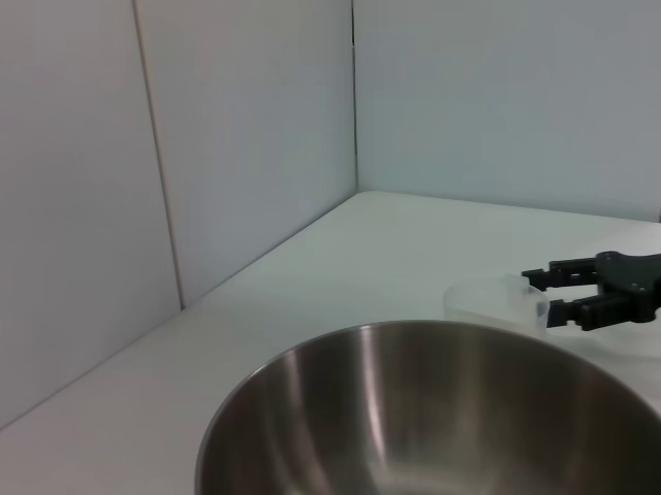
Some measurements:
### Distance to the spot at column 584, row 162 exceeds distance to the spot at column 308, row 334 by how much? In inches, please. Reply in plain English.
Close to 8.4 in.

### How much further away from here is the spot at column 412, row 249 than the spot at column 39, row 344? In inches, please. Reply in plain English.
About 9.4 in.

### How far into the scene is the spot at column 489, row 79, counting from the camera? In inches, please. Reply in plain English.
30.9 in or so.

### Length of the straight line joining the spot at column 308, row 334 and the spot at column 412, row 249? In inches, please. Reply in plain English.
Best guess: 8.3 in.

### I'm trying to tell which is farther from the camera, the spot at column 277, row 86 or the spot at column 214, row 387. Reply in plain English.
The spot at column 277, row 86 is further.

